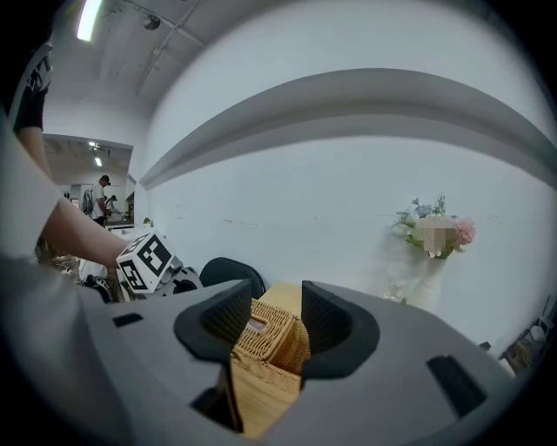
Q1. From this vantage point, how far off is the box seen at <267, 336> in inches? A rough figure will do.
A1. 8

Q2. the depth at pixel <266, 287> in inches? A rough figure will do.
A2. 23

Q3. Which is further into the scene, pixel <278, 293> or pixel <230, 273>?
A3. pixel <230, 273>

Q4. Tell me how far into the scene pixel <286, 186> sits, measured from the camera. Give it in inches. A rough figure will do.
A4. 20

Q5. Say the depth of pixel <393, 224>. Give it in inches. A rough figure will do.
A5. 14

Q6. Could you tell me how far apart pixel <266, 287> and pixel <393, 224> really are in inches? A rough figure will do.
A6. 23

